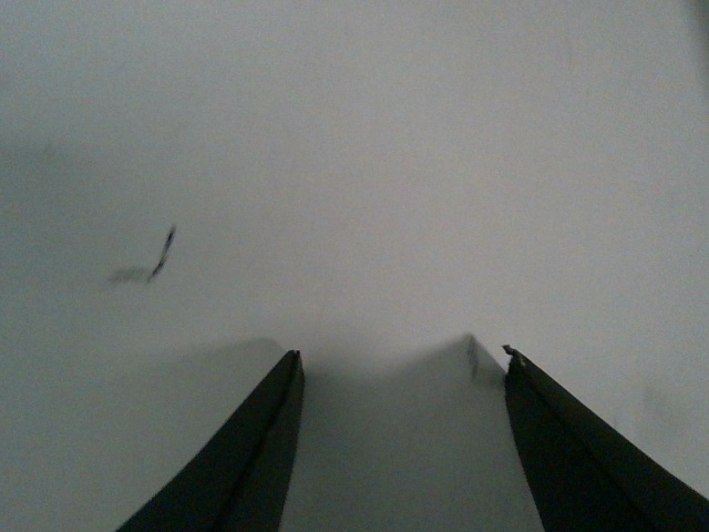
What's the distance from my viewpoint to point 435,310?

10.7 centimetres

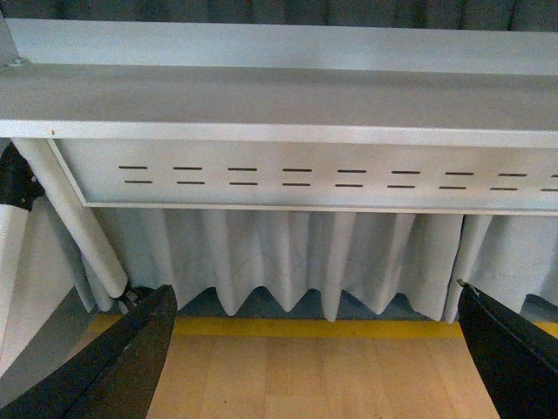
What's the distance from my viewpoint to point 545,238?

70.1 centimetres

